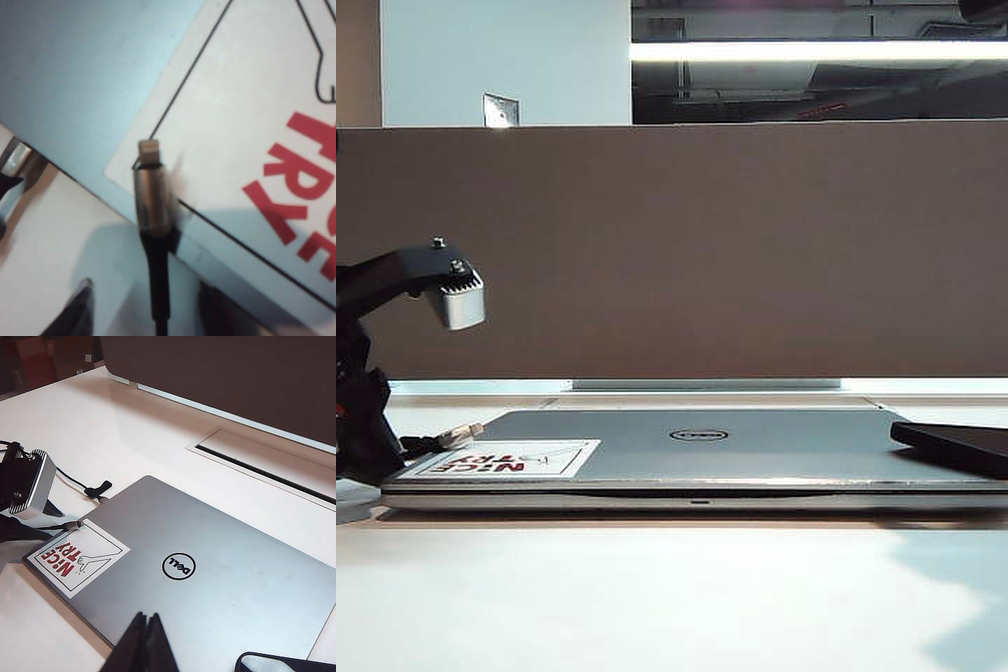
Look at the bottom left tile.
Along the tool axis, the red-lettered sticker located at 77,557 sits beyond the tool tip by 0.237m.
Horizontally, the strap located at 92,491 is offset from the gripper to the left.
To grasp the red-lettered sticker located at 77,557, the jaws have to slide left.
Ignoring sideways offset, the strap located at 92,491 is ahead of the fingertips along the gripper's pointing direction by 0.380m.
